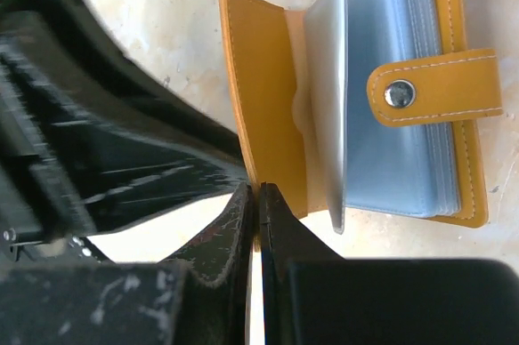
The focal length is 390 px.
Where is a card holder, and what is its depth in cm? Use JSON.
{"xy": [308, 65], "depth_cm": 17.6}
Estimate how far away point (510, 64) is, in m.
0.16
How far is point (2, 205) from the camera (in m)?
0.15
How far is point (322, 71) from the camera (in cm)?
15.8
